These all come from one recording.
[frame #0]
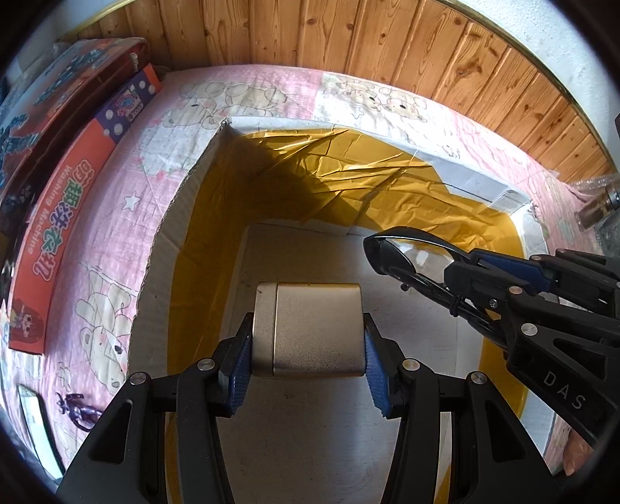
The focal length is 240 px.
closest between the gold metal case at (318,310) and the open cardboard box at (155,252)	the open cardboard box
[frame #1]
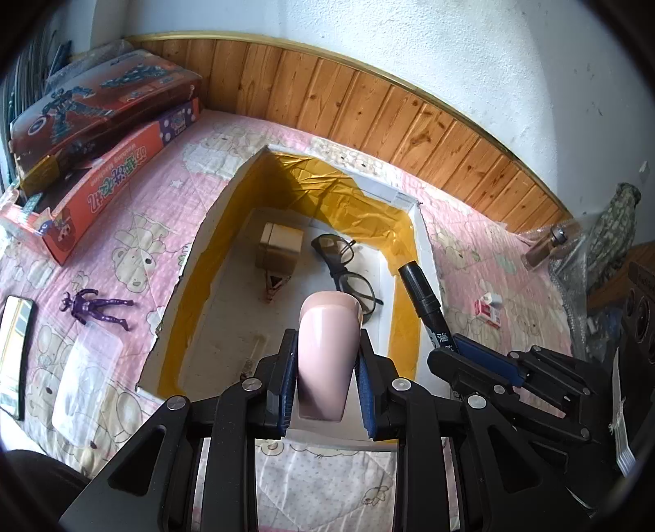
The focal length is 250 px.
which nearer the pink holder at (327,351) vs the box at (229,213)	the pink holder
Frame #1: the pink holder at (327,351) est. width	2.2cm
